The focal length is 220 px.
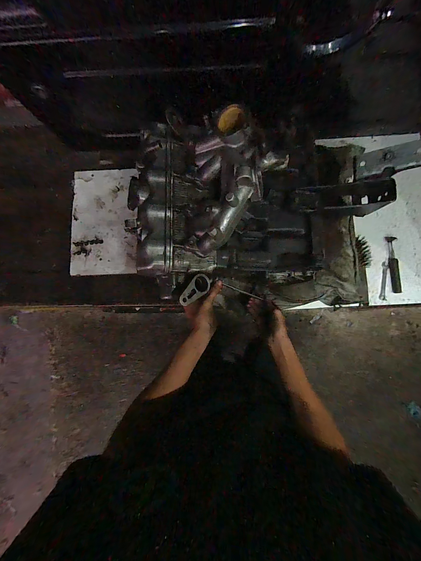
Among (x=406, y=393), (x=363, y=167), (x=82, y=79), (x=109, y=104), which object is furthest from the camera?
(x=406, y=393)

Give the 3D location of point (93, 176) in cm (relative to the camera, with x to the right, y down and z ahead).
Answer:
(-38.9, -34.5, 73.6)

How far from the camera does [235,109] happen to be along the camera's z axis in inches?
15.38

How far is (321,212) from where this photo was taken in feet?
1.500

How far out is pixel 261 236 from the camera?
0.482 meters

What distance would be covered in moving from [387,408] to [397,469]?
29.8cm

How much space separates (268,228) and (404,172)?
1.869 ft

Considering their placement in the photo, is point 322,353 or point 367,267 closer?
point 367,267

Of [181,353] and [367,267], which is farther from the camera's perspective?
[367,267]

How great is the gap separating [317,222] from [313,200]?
0.151 feet

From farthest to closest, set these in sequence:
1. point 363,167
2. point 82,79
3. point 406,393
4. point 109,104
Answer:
point 406,393, point 109,104, point 82,79, point 363,167

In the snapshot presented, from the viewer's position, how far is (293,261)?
1.582 feet

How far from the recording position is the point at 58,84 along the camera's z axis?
60.5cm

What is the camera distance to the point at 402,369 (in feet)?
3.902

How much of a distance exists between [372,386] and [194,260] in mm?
1364

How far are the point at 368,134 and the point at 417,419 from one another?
136.7cm

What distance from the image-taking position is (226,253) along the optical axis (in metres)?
0.453

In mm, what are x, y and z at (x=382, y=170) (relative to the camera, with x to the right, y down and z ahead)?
(321, -206, 414)

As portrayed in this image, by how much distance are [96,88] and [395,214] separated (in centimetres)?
97.9

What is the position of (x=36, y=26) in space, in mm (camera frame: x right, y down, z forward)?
(-395, -576, 503)

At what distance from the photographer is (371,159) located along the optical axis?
1.349 ft

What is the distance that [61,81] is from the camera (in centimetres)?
60.6
